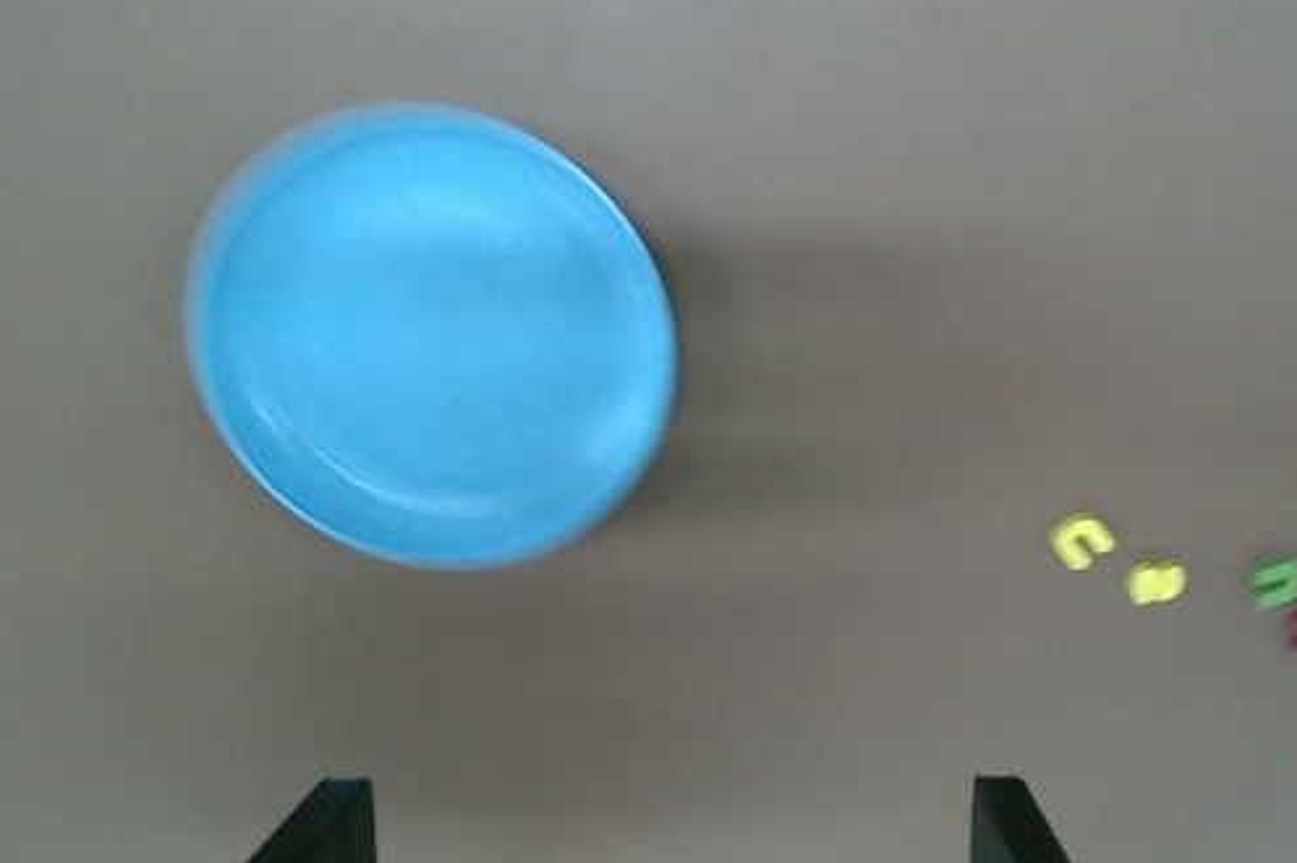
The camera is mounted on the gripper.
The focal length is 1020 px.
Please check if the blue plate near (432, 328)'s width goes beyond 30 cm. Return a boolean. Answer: false
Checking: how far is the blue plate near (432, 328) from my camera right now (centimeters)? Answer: 44.3
